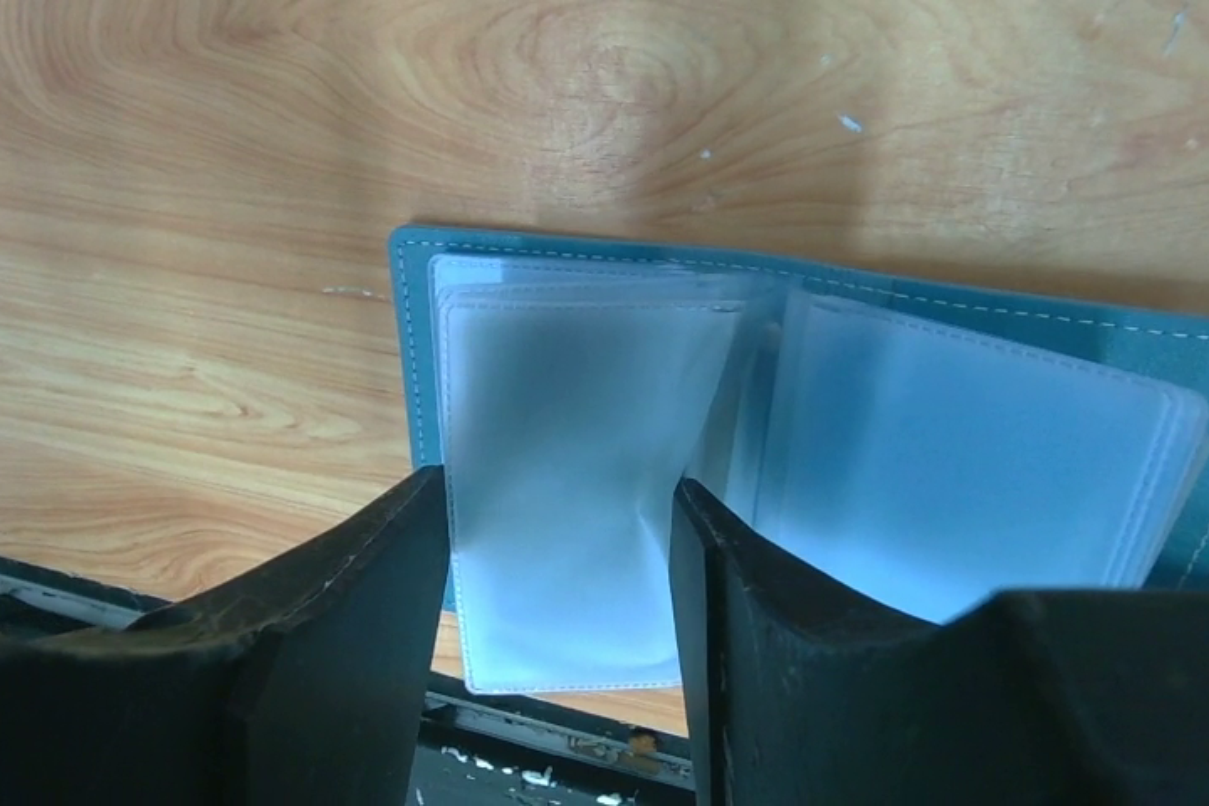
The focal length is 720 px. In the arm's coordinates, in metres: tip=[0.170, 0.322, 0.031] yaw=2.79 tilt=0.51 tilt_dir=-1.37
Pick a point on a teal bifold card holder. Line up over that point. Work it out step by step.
Teal bifold card holder: pixel (971, 440)
Where the gripper would land: (558, 484)
Error right in the picture ≈ 0.071 m
Error up in the picture ≈ 0.027 m
Picture right, in the arm's axes = (cos(yaw), sin(yaw)) = (cos(2.79), sin(2.79)) = (-0.939, 0.344)
Picture up, in the arm's axes = (-sin(yaw), cos(yaw)) = (-0.344, -0.939)
Move = error right * picture right + error up * picture up = 0.071 * (-0.939, 0.344) + 0.027 * (-0.344, -0.939) = (-0.076, -0.001) m
New position = tip + move = (0.170, 0.322) + (-0.076, -0.001) = (0.094, 0.321) m
Distance to move = sqrt((-0.076)^2 + (-0.001)^2) = 0.076 m
Lined up already (within 0.02 m)? 0.076 >= 0.02, so no
